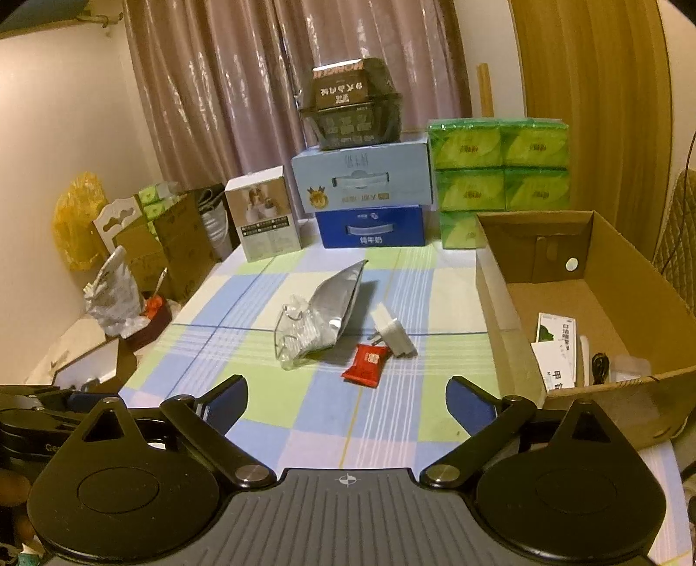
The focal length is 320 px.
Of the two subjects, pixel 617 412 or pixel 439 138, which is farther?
pixel 439 138

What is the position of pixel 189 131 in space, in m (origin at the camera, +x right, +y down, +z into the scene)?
(-0.907, -0.985, 1.550)

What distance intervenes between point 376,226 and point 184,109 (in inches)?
63.02

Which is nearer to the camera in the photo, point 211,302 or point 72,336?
point 211,302

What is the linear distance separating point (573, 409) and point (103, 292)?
4.477ft

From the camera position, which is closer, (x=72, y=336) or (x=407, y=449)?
(x=407, y=449)

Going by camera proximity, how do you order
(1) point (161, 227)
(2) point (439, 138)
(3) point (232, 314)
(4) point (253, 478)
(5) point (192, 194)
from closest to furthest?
(4) point (253, 478) < (2) point (439, 138) < (3) point (232, 314) < (1) point (161, 227) < (5) point (192, 194)

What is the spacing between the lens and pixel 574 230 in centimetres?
41.0

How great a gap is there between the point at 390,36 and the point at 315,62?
375 millimetres

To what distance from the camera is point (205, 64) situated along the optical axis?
1263 mm

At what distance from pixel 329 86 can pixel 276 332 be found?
1.463 ft

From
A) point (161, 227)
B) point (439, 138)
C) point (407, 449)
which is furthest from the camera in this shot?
point (161, 227)

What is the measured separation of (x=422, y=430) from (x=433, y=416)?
2.2 centimetres

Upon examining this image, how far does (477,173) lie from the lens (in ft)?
1.698

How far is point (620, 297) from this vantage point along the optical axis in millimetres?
340

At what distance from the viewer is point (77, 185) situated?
3.634 ft

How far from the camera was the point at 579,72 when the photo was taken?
0.473m

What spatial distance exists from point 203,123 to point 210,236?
25.68 inches

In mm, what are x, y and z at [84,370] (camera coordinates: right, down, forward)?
(-898, 238, 835)

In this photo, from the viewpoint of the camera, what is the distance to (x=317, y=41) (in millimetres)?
1167

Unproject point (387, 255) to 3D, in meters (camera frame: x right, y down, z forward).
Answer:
(0.082, -0.091, 0.645)

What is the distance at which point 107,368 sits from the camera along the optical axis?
780mm

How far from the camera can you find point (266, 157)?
1582mm
